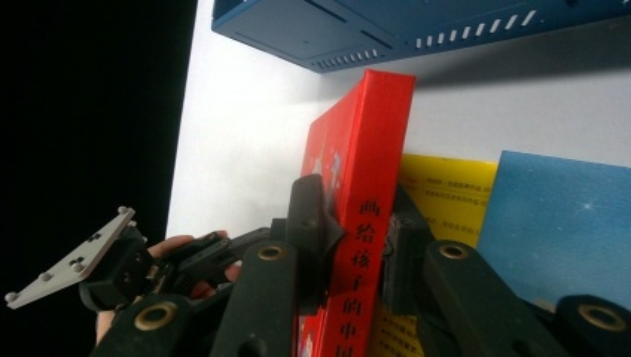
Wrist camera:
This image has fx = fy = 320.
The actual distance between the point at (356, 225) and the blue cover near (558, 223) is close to 0.06 m.
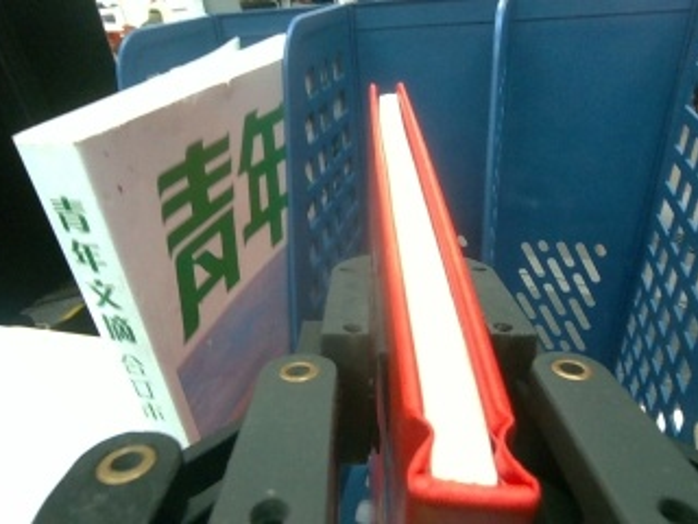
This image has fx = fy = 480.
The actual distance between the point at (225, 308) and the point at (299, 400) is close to 0.11 m.
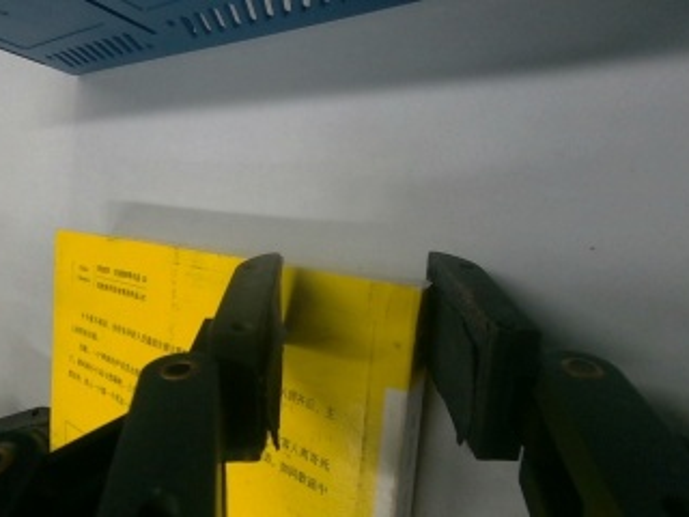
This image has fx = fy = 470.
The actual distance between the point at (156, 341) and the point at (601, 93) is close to 0.12 m.
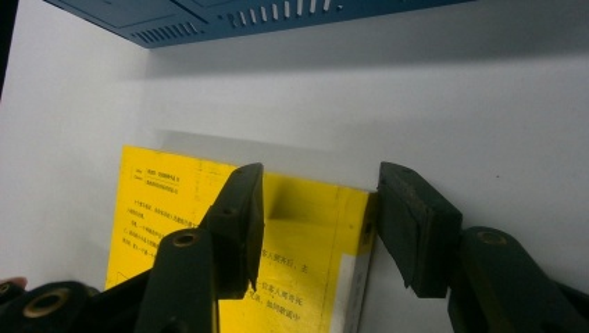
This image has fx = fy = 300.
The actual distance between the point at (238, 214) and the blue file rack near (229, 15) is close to 0.11 m.
